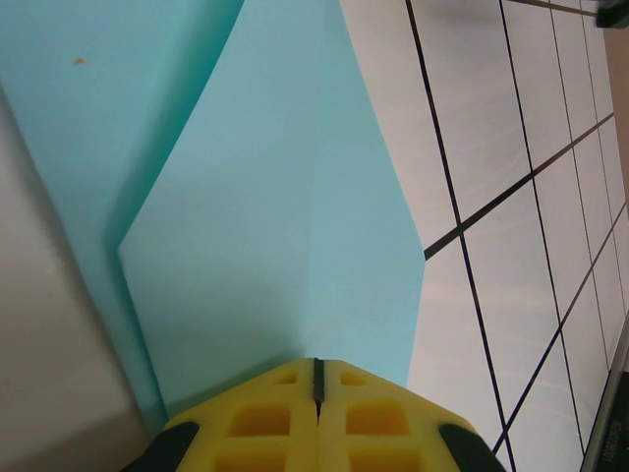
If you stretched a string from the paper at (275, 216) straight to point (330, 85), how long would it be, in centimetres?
About 4.6 centimetres
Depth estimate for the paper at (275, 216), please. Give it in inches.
About 3.7 inches
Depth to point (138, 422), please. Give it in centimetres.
About 7.3 centimetres
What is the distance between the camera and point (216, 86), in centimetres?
About 8.5 centimetres
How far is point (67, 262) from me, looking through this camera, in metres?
About 0.066 metres
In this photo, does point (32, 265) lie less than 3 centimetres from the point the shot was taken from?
No
